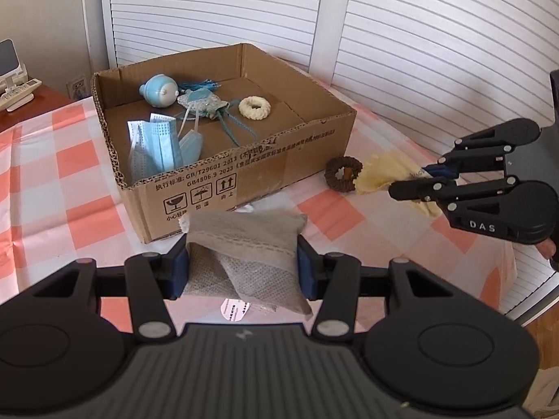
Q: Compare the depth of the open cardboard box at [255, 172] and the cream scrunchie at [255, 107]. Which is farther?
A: cream scrunchie
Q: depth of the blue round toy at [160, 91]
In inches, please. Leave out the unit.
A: 15.2
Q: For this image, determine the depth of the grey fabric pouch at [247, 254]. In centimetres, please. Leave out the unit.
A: 12.6
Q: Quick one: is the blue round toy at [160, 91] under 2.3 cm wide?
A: no
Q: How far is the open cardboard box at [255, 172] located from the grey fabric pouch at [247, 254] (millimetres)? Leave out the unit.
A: 162
